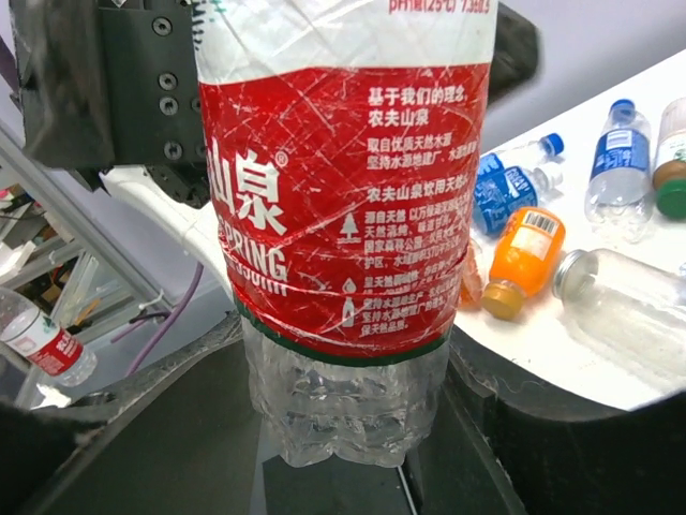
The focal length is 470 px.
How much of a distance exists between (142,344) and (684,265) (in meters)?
0.719

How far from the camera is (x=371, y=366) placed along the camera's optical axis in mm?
84

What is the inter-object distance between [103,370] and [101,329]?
4.72 inches

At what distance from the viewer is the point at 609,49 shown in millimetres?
727

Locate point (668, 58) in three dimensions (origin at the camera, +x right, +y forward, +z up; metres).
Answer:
(0.541, 0.757, 0.331)

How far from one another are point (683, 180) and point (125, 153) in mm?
521

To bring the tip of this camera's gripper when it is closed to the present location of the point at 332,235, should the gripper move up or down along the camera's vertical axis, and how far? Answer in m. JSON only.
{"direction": "up", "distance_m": 0.021}

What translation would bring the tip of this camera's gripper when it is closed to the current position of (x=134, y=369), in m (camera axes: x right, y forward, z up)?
(-0.314, 0.556, -0.152)

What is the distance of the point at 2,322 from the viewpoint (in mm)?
656

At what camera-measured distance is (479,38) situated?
6.5 cm

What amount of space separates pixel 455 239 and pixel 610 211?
0.483 meters

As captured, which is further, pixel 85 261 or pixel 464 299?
pixel 85 261

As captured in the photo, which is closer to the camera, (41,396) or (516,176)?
(516,176)

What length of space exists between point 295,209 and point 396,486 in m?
0.401

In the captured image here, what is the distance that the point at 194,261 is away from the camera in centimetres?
75.9

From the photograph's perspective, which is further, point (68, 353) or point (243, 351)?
point (68, 353)

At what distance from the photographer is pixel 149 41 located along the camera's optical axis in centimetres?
15.0

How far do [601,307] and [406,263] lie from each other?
1.335 feet

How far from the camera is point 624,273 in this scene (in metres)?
0.395

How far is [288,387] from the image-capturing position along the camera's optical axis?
0.091 metres

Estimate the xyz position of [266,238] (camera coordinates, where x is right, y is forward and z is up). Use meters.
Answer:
(-0.012, 0.075, 0.003)

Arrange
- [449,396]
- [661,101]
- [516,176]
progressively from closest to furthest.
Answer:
[449,396] < [516,176] < [661,101]

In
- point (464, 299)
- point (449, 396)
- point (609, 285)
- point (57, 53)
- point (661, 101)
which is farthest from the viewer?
point (661, 101)

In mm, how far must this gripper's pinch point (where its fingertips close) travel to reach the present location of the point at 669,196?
467

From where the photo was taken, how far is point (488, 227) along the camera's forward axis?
1.859 feet

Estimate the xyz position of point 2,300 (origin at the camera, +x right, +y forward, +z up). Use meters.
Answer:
(-0.479, 0.654, -0.061)

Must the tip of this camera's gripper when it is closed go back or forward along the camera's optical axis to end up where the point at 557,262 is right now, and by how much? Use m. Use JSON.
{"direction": "forward", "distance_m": 0.363}
